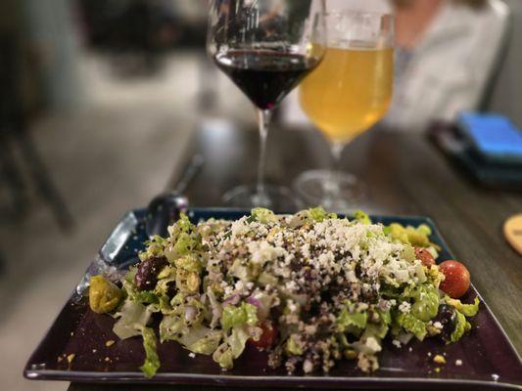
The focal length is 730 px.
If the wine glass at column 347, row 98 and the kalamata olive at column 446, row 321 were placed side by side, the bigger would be the wine glass.
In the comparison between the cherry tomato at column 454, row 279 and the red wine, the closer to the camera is the cherry tomato.
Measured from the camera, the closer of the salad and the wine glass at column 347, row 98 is the salad.
